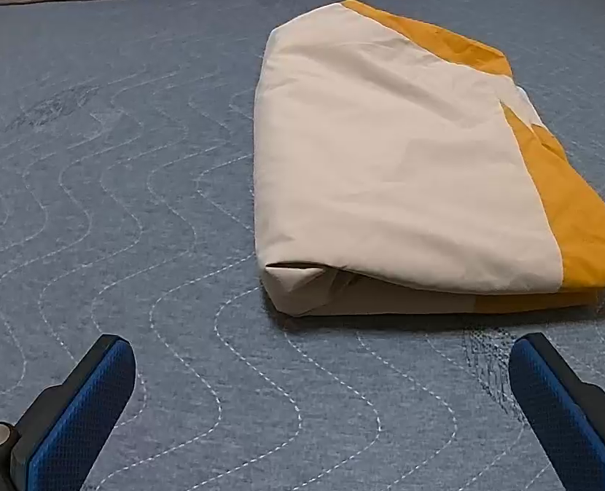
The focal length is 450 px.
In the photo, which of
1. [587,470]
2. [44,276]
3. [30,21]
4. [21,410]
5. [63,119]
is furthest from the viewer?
[30,21]

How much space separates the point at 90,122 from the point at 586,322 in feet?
1.778

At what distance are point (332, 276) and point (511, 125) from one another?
0.235 metres

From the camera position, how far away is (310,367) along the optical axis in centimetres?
28.9

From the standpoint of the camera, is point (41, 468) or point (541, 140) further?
point (541, 140)

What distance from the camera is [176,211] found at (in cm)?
37.7

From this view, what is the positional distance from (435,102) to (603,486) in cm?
36.9

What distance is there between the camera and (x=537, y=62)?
24.17 inches

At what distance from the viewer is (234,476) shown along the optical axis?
23.9 cm

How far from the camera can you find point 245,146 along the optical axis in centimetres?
43.9

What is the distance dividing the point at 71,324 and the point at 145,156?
0.645 feet

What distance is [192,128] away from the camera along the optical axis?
0.459 meters

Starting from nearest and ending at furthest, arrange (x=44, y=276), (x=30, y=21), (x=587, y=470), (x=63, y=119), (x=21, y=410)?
(x=587, y=470) → (x=21, y=410) → (x=44, y=276) → (x=63, y=119) → (x=30, y=21)

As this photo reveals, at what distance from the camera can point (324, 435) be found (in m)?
0.259

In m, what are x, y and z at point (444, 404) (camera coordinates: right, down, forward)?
(0.092, 0.107, 0.272)

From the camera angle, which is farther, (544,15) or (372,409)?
(544,15)

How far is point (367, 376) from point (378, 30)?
0.348m

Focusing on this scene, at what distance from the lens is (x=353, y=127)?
1.134 ft

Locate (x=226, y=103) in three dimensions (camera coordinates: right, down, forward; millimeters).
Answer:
(-89, -162, 492)

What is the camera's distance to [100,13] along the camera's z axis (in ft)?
2.322

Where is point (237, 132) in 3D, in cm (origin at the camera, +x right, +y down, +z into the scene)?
(-6.9, -11.7, 45.5)

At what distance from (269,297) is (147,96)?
32.4 centimetres

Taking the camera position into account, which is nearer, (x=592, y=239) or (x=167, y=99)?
(x=592, y=239)
